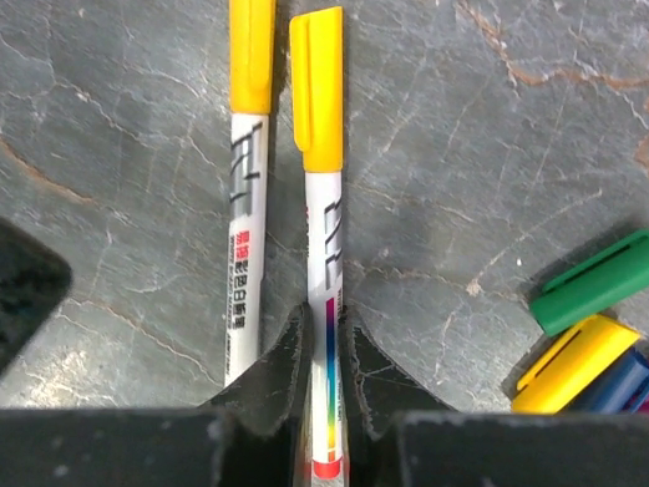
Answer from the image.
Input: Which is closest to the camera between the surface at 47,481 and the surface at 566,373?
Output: the surface at 47,481
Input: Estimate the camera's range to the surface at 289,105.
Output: approx. 13.7 centimeters
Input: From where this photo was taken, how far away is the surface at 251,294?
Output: approx. 14.1 centimeters
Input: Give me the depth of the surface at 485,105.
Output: approx. 13.2 centimeters
